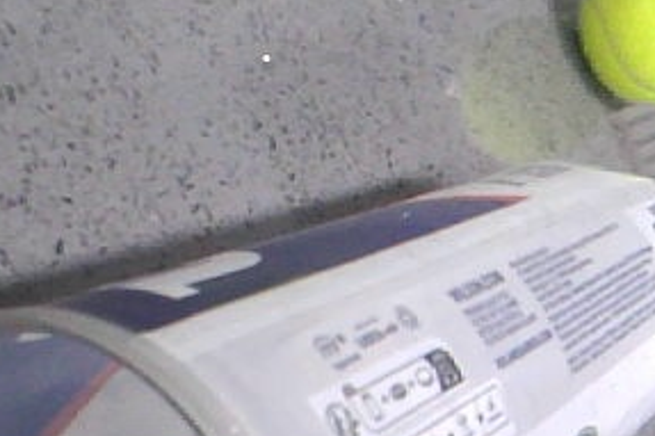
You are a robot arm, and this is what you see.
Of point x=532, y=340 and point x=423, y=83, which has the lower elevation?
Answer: point x=423, y=83
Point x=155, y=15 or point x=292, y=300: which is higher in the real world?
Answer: point x=292, y=300
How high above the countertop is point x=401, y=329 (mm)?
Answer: approximately 69 mm
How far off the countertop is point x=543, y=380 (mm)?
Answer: approximately 72 mm
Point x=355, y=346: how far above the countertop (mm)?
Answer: approximately 69 mm
